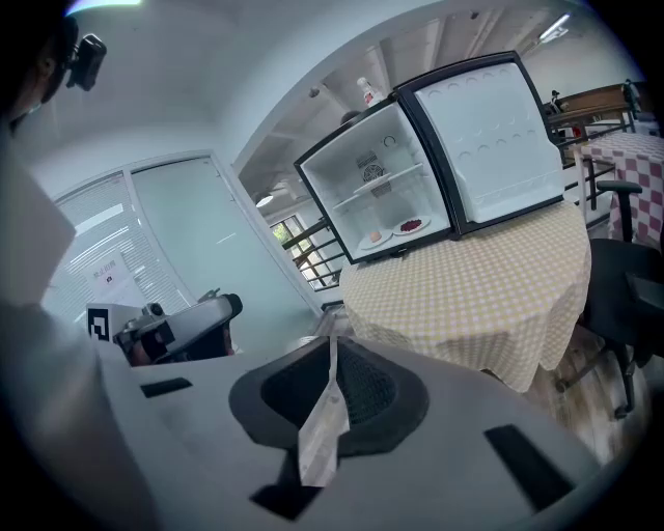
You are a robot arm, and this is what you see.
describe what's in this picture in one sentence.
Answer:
a wide-angle view past a robot's gripper shows a small open fridge with a couple of plates inside, standing on a table with a yellow and white checked tablecloth, with an office chair to the right and a frosted glass door to the left.
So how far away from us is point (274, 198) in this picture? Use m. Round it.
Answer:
3.61 m.
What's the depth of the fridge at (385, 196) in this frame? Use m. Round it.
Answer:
0.66 m.
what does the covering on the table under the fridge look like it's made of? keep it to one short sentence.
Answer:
it looks like it's made of fabric.
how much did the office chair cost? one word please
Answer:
unknown
